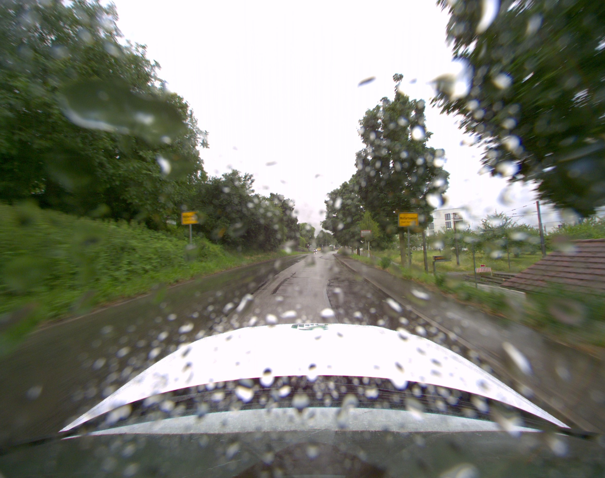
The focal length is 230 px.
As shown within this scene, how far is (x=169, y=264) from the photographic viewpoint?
9.28 meters

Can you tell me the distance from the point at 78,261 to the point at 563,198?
10675mm

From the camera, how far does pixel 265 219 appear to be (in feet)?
66.5

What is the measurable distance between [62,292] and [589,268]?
15.3 metres

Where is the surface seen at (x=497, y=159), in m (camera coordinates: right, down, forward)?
(3.46, -1.40, 4.09)

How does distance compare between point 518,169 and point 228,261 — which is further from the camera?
point 228,261

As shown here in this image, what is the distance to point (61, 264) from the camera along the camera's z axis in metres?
5.41

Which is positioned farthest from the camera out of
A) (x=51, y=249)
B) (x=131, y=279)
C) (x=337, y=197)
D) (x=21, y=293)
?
(x=337, y=197)

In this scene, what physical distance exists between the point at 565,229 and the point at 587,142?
5819 centimetres

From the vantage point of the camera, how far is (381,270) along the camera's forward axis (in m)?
10.6

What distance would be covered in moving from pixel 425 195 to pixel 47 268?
14.4 metres

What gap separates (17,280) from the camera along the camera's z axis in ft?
14.7

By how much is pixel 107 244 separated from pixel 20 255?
2397 millimetres

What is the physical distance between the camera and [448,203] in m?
9.96

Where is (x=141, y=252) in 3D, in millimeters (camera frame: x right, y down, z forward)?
(-5942, 519, 8154)

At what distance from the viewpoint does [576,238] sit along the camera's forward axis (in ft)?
30.7

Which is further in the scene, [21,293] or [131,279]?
[131,279]

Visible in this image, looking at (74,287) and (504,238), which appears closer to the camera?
(74,287)

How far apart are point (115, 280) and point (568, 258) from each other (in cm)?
1565

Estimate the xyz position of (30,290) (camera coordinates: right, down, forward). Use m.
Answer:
(-5.85, 1.11, 4.79)

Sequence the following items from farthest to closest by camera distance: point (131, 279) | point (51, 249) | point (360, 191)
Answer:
point (360, 191), point (131, 279), point (51, 249)

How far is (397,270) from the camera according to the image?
31.1 ft

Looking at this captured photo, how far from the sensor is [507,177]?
175 inches
